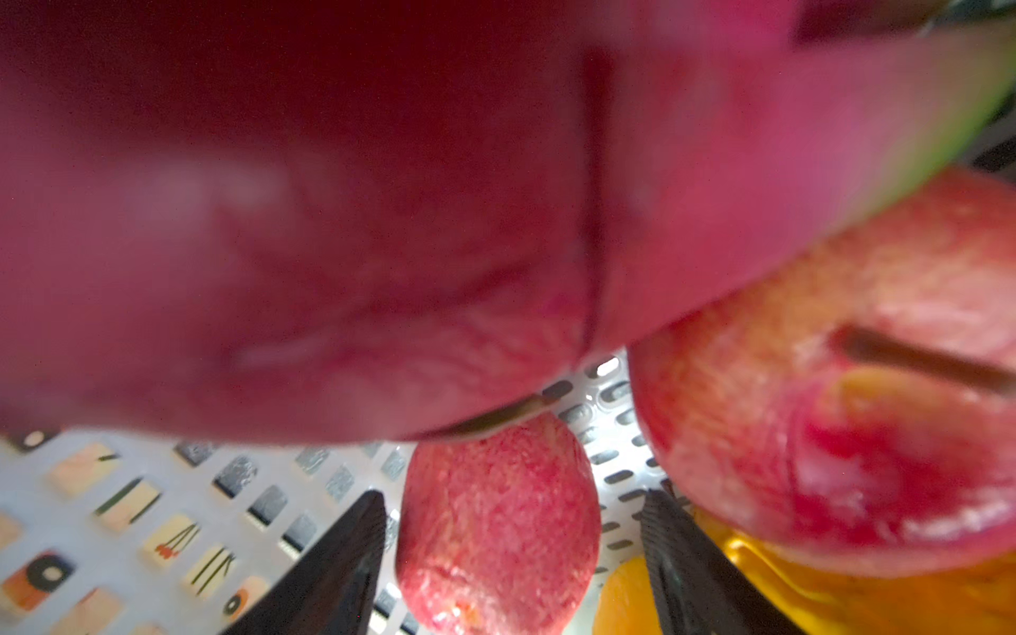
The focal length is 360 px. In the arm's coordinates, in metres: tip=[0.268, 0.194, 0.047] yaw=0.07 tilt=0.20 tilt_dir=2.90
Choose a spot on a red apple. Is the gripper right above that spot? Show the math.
Red apple: at (499, 532)
Going straight down, the gripper lands at: (508, 509)
Gap right in the image ≈ 0.001 m
Gap up in the image ≈ 0.012 m, ignoring height (the point only appears below the landing spot because of the viewpoint)
Image right, in the arm's axes = (cos(yaw), sin(yaw)) = (cos(0.07), sin(0.07)) = (0.998, 0.070)
Image up, in the arm's axes = (-sin(yaw), cos(yaw)) = (-0.070, 0.998)
Move = gap right × image right + gap up × image up = 0.001 × (0.998, 0.070) + 0.012 × (-0.070, 0.998) = (0.000, 0.012) m
Target = tip + move = (0.268, 0.194) + (0.000, 0.012) = (0.268, 0.206) m
Distance to move = √(0.000² + 0.012²) = 0.012 m
Lined up (within 0.02 m)? 0.012 < 0.02, so yes
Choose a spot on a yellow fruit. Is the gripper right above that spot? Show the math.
Yellow fruit: at (626, 611)
Going straight down, the gripper lands at: (508, 509)
Gap right in the image ≈ 0.036 m
Gap up in the image ≈ -0.044 m
Image right, in the arm's axes = (cos(yaw), sin(yaw)) = (cos(0.07), sin(0.07)) = (0.998, 0.070)
Image up, in the arm's axes = (-sin(yaw), cos(yaw)) = (-0.070, 0.998)
Move = gap right × image right + gap up × image up = 0.036 × (0.998, 0.070) + (-0.044) × (-0.070, 0.998) = (0.039, -0.041) m
Target = tip + move = (0.268, 0.194) + (0.039, -0.041) = (0.307, 0.153) m
Distance to move = √(0.039² + (-0.041)²) = 0.057 m
Lined up (within 0.02 m)? 0.057 ≥ 0.02, so no
